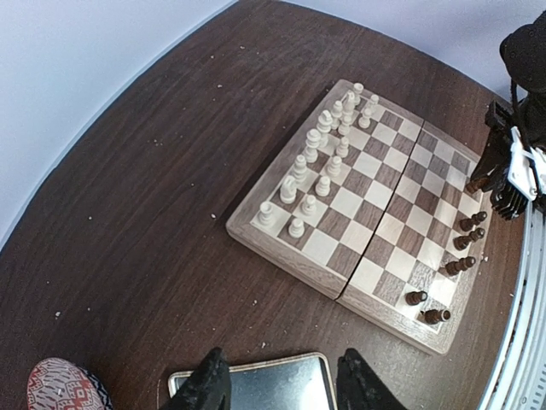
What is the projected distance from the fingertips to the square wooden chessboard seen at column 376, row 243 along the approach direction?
roughly 20.1 cm
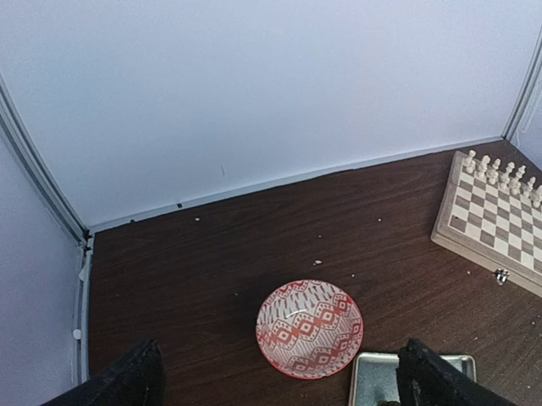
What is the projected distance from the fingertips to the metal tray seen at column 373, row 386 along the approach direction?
roughly 11.1 cm
